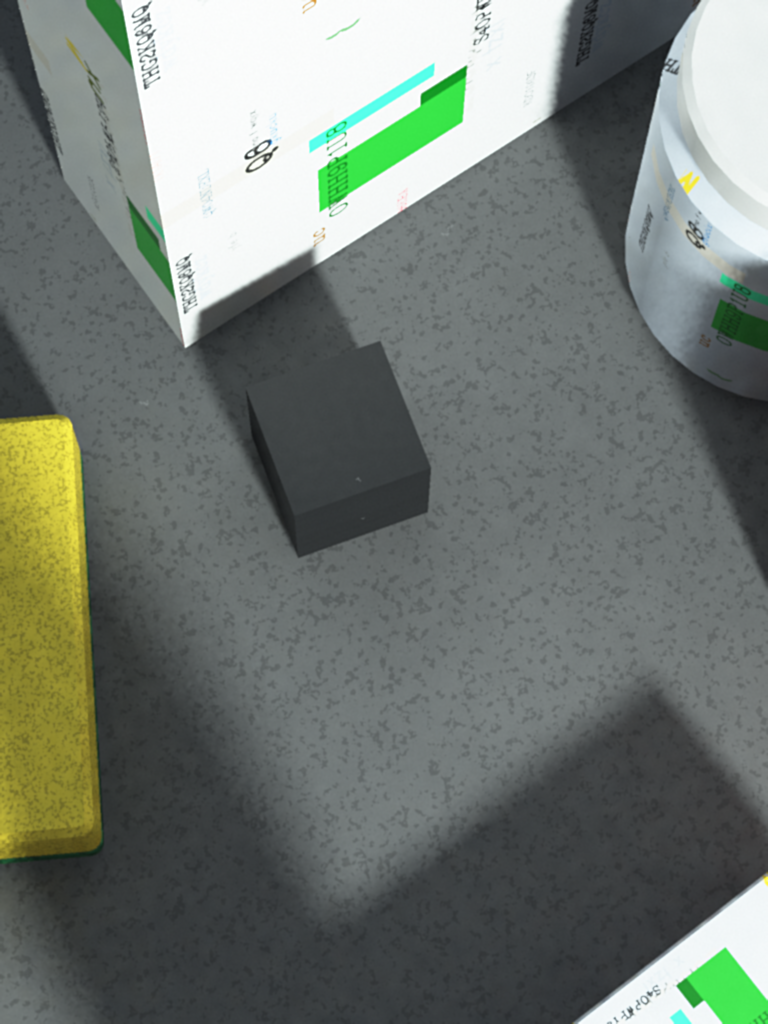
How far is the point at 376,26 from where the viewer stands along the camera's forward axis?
0.589 metres

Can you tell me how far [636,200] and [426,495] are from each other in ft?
0.305

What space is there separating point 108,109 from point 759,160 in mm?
148

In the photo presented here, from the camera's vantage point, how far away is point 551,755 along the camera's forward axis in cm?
65.1

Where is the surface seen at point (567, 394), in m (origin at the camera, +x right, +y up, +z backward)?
(0.049, 0.031, -0.681)

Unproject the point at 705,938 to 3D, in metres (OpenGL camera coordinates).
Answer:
(0.075, -0.099, -0.599)

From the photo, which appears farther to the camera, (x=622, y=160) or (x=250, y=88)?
(x=622, y=160)

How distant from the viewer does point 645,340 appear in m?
0.686

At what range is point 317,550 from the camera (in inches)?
26.25

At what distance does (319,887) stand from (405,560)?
0.288ft

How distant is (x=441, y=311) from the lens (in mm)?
688

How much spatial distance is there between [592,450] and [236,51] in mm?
170

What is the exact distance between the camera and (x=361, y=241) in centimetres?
69.5

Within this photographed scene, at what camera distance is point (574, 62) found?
683 mm

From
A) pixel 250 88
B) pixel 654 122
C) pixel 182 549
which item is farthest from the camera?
pixel 182 549

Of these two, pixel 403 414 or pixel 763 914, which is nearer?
pixel 763 914

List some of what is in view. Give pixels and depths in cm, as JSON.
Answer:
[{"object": "cube", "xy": [339, 449], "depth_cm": 63.8}]

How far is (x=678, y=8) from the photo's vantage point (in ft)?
2.286
